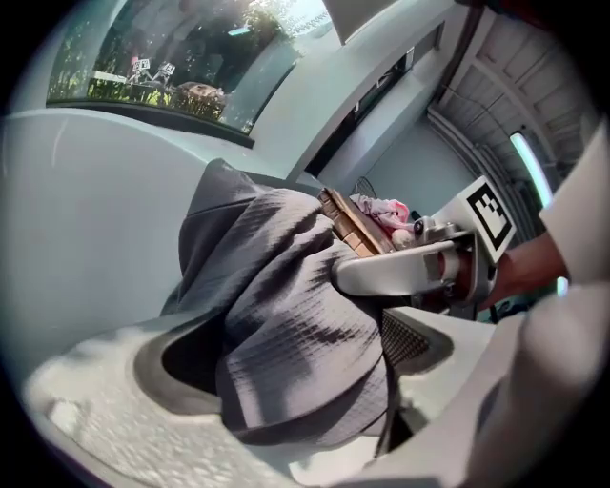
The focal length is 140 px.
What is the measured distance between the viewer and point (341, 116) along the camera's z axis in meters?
0.493

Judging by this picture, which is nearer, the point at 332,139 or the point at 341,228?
the point at 341,228

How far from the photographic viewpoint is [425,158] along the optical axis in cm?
191.6

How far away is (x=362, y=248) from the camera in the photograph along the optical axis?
0.280m

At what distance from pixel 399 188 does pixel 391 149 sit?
2.373ft

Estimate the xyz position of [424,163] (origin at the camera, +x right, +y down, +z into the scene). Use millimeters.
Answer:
(2162, -1346, 1946)

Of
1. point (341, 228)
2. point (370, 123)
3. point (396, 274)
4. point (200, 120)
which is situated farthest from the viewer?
point (370, 123)

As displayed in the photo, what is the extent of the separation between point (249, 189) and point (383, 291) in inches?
5.53

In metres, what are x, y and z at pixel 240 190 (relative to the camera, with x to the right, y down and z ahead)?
(-0.059, -0.045, 0.124)

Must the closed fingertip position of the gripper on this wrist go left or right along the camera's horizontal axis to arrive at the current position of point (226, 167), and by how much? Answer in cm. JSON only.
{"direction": "left", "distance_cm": 9.5}

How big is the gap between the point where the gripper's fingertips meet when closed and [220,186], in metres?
0.136

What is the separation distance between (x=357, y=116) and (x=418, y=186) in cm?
191.0

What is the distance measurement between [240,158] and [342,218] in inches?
17.30

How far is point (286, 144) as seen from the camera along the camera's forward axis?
56.4 centimetres

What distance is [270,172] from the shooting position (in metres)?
0.540

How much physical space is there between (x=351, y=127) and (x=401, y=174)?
171.6cm

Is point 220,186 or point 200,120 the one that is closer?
point 220,186

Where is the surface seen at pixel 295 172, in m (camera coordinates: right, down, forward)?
(-0.037, -0.302, 0.628)

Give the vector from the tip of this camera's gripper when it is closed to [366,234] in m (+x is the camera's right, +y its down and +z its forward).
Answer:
(0.122, -0.061, 0.175)

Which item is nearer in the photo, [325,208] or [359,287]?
[359,287]

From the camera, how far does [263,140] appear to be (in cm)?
61.0

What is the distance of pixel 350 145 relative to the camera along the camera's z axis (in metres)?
1.170

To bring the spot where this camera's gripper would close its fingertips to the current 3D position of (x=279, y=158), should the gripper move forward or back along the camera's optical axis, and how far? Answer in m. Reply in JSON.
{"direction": "forward", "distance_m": 0.484}

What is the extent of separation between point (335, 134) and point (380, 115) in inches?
18.53

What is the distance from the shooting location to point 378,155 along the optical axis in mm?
1587

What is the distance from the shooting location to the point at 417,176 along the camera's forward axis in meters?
2.060

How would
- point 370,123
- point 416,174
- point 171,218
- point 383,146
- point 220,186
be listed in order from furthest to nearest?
point 416,174
point 383,146
point 370,123
point 171,218
point 220,186
